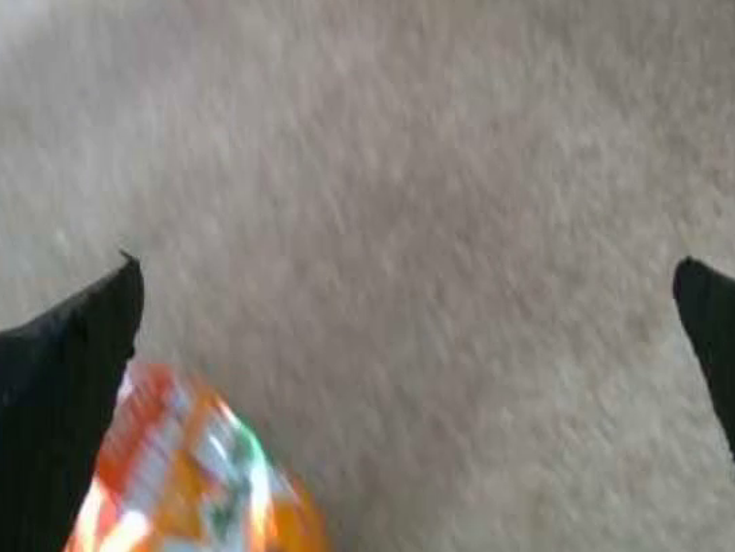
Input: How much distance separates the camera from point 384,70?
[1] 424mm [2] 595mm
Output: 1
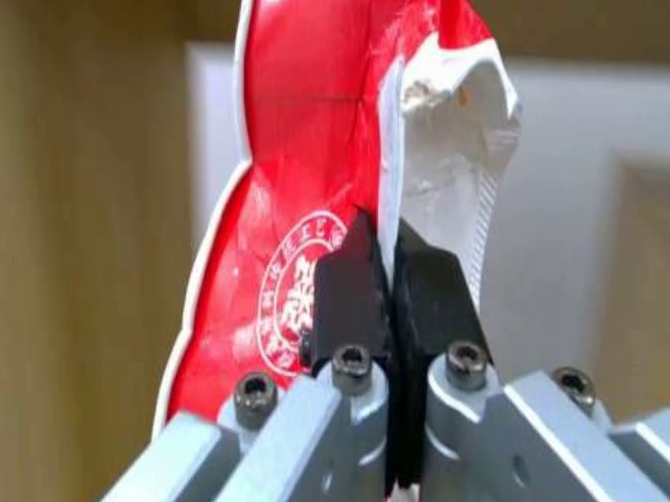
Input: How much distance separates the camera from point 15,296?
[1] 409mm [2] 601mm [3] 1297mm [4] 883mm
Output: 2
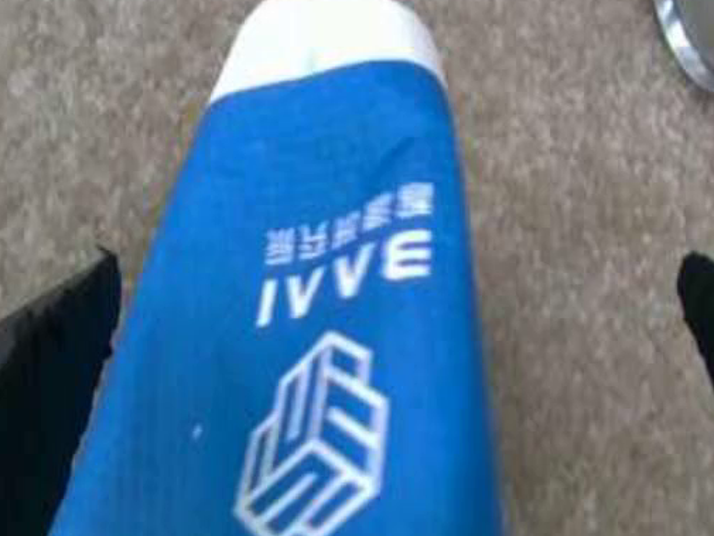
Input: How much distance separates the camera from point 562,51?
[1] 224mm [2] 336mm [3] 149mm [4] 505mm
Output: 1
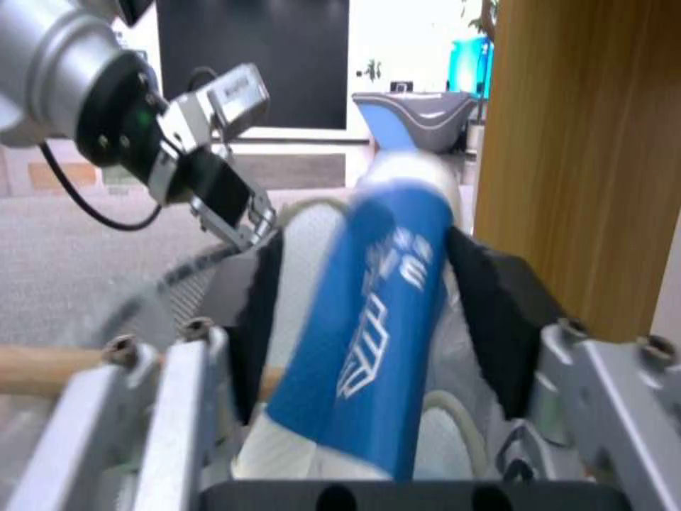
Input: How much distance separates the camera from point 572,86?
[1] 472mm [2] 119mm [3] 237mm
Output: 1
